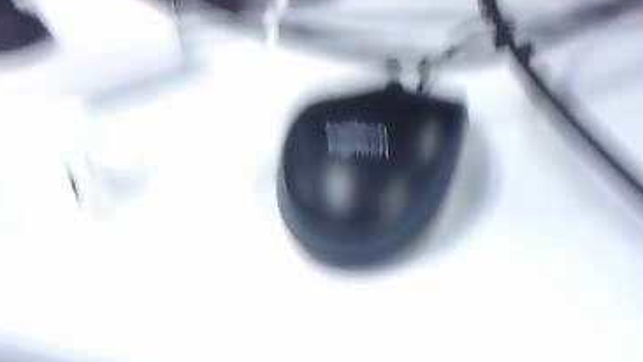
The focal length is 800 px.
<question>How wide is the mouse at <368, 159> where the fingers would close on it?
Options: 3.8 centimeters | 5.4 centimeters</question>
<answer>5.4 centimeters</answer>
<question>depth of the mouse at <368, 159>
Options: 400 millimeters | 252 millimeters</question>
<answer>252 millimeters</answer>
